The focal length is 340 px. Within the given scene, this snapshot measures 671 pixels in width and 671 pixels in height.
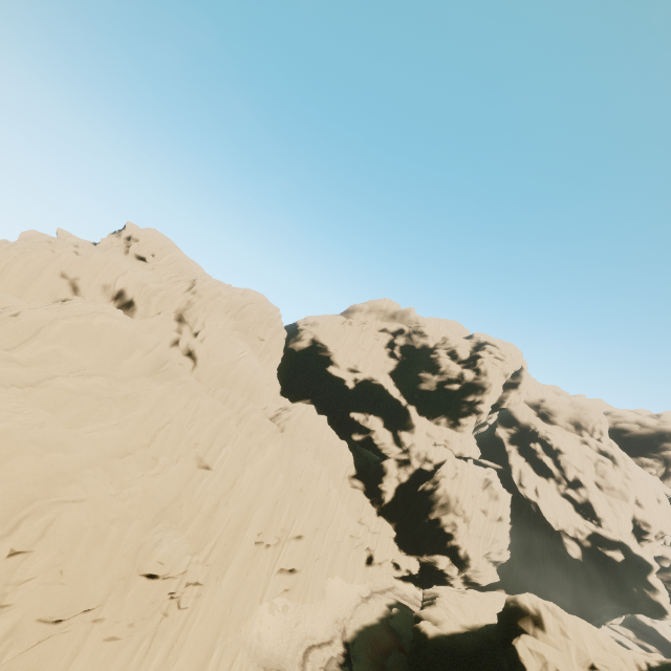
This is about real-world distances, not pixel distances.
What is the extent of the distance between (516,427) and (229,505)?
64.4 m

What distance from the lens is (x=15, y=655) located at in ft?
36.6

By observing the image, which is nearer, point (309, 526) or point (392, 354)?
point (309, 526)

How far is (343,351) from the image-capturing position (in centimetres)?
5681

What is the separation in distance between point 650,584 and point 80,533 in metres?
64.4

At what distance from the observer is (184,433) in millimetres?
23062

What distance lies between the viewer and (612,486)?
179 feet

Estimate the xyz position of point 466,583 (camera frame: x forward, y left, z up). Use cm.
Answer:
(4619, -1797, -3414)

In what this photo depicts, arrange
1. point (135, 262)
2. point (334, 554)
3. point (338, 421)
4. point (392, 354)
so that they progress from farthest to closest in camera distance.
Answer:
point (392, 354), point (338, 421), point (135, 262), point (334, 554)

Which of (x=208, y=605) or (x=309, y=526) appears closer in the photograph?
(x=208, y=605)

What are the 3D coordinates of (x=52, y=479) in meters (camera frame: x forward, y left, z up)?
(12.46, 10.49, -5.35)

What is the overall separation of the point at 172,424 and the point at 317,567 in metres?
20.8

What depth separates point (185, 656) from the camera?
17.9 metres

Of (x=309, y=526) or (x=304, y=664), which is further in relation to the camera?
(x=309, y=526)

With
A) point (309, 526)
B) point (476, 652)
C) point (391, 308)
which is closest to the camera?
point (476, 652)

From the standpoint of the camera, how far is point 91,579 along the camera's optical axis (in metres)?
13.6

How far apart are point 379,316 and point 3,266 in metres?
54.8

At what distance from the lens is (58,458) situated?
13.2 metres

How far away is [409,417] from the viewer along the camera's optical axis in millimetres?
50812

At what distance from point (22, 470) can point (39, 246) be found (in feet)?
104

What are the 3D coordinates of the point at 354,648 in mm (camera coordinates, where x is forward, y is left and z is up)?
(27375, -1583, -25536)

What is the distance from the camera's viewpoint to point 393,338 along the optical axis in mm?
62812

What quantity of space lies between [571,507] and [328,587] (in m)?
42.8
